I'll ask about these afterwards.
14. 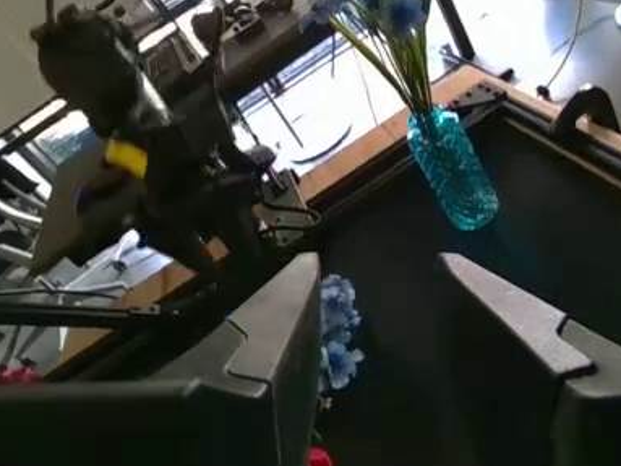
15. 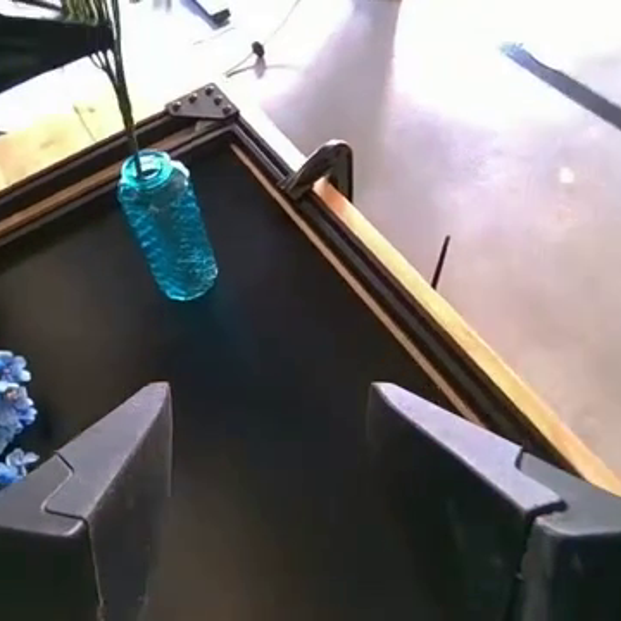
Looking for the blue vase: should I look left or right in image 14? right
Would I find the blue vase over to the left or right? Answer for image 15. left
